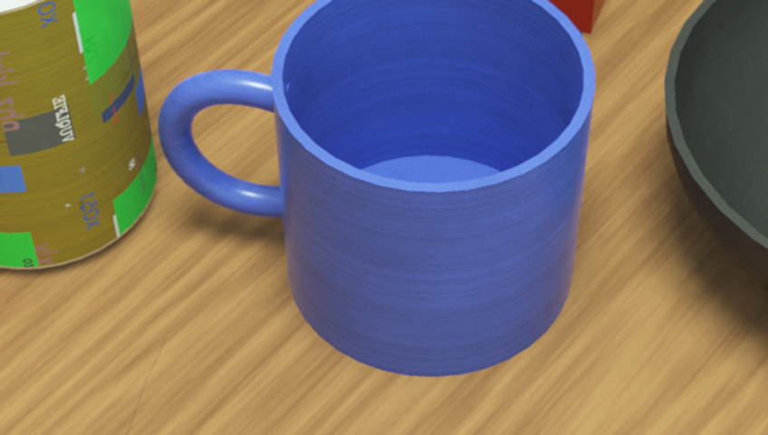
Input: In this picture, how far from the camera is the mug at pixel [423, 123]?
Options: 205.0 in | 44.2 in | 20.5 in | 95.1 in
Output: 20.5 in
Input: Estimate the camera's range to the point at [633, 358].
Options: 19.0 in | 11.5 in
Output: 19.0 in
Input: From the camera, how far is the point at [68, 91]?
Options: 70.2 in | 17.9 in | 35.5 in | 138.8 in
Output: 17.9 in
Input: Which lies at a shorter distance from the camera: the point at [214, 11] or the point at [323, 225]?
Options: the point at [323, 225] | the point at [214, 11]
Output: the point at [323, 225]
